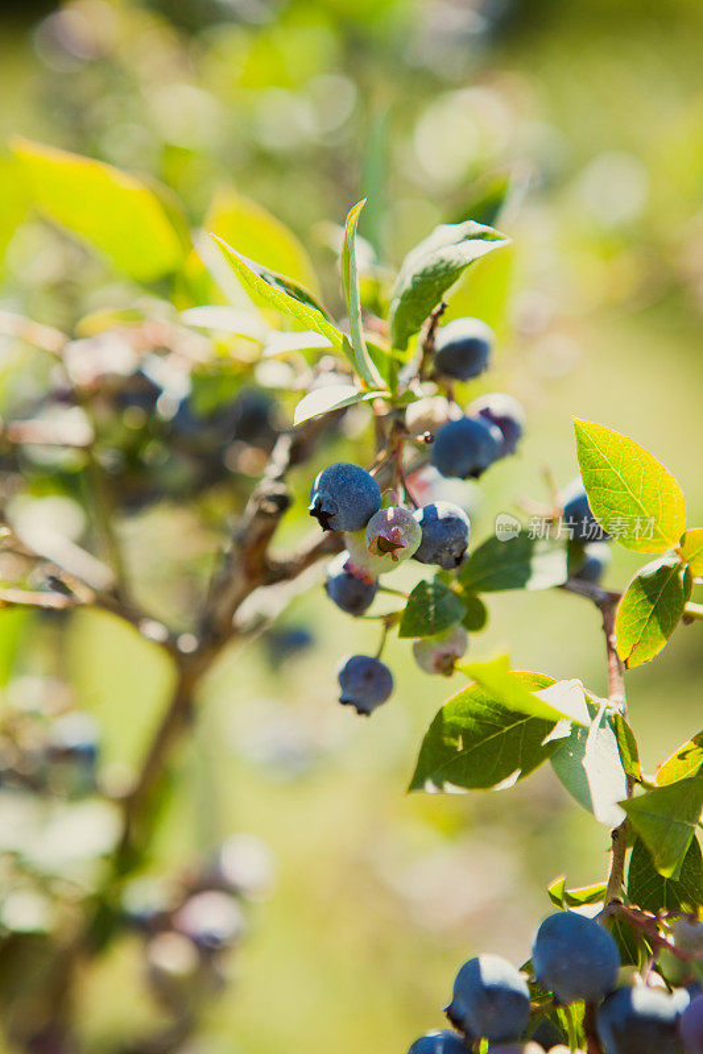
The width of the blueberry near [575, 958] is 1.5 cm.
